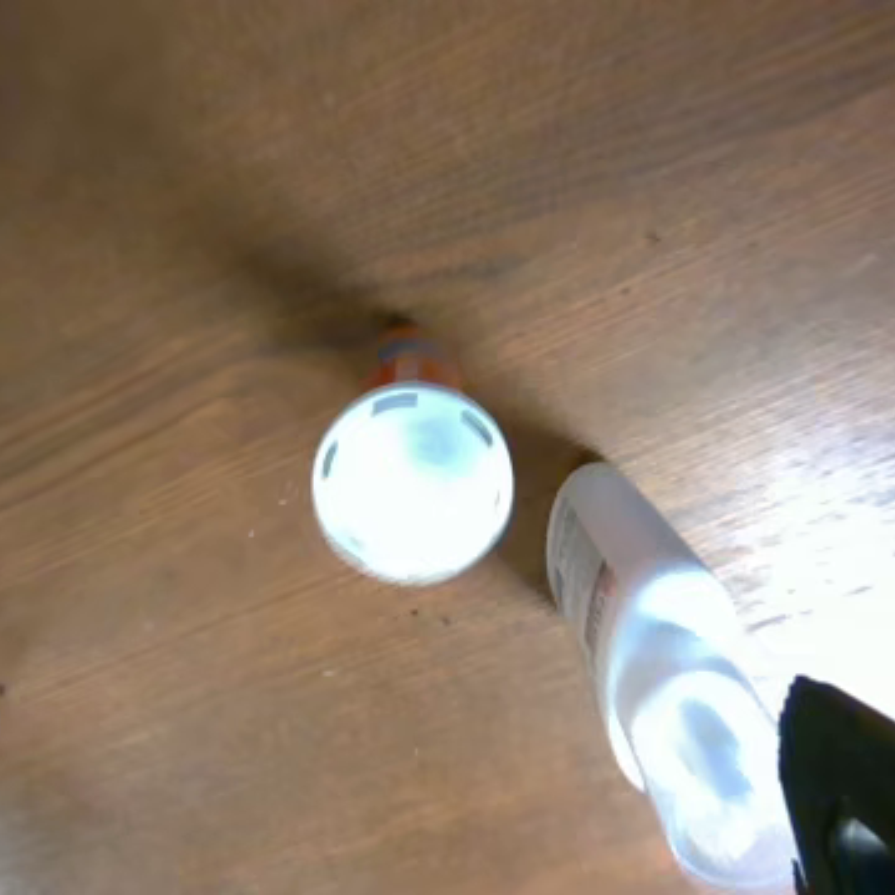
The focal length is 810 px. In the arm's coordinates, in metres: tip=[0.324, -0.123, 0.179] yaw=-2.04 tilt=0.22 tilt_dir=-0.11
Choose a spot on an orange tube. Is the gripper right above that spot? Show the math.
Orange tube: at (411, 481)
Where the gripper would land: (353, 580)
Gap right in the picture ≈ 0.009 m
Gap up in the picture ≈ 0.019 m
Picture right, in the arm's axes = (cos(yaw), sin(yaw)) = (cos(-2.04), sin(-2.04)) = (-0.452, -0.892)
Picture up, in the arm's axes = (-sin(yaw), cos(yaw)) = (0.892, -0.452)
Move = gap right * picture right + gap up * picture up = 0.009 * (-0.452, -0.892) + 0.019 * (0.892, -0.452) = (0.013, -0.017) m
Goal = tip + move = (0.324, -0.123) + (0.013, -0.017) = (0.337, -0.140) m
Distance to move = sqrt(0.013^2 + (-0.017)^2) = 0.021 m
Lined up (within 0.02 m)? 0.021 >= 0.02, so no
